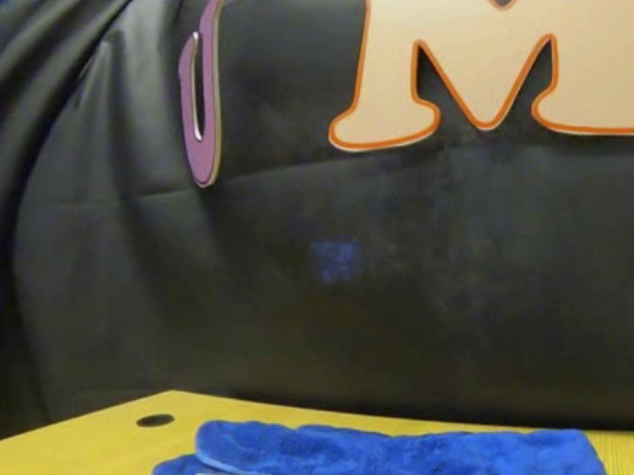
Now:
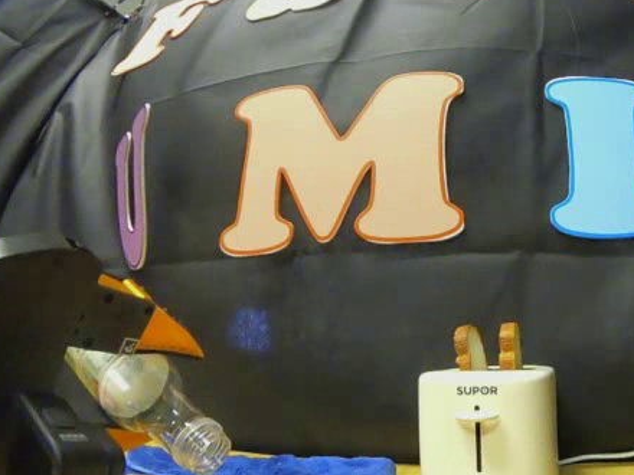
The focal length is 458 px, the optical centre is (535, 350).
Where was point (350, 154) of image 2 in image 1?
[518, 26]
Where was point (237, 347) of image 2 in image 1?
[352, 274]
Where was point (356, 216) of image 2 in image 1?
[533, 98]
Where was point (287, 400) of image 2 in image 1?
[424, 350]
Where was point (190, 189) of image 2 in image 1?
[281, 80]
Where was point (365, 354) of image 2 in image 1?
[544, 283]
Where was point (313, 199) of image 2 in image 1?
[468, 76]
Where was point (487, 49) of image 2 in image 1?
out of view
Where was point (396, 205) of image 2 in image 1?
[590, 87]
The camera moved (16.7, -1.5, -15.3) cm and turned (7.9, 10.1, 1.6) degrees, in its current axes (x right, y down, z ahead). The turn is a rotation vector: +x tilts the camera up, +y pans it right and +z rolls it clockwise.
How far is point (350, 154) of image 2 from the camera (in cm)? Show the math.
Match in image 1: (518, 26)
Lens distortion: too large to triangulate
Estimated depth ~ 56.4 cm
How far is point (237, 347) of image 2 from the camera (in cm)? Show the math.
Match in image 1: (352, 274)
Lens distortion: too large to triangulate
Estimated depth ~ 59.5 cm
